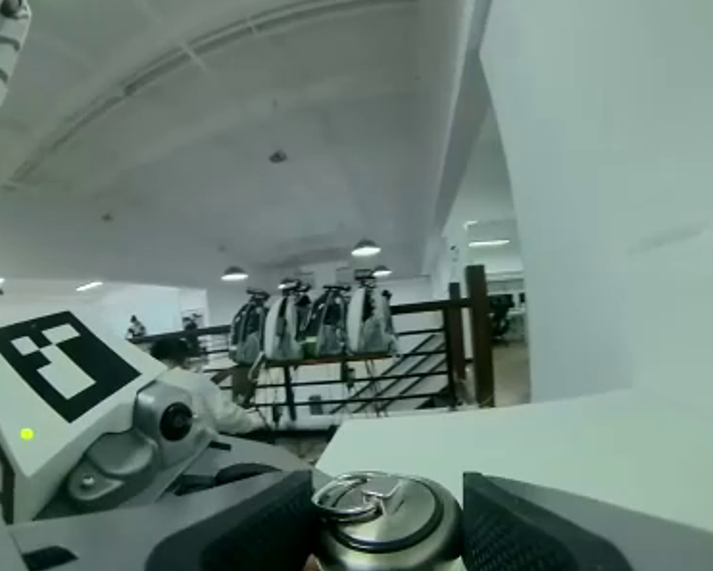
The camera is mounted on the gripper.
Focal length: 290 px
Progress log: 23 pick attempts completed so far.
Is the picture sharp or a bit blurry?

A bit blurry

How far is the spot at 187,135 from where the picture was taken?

The depth is 3.02 m.

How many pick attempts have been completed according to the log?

23 pick attempts

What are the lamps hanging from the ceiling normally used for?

Lighting the room

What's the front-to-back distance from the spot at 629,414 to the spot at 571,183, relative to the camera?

That's about 0.31 m.

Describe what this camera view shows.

Two dark gripper fingers hold a round metal item with a wire ring on top, next to a white surface. On the left is a white piece with a black and white square marker. Behind are several backpack-like items by a dark railing, in a large white room with hanging lamps.

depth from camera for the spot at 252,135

I'd say 3.26 m.

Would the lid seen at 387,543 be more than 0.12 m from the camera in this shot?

No

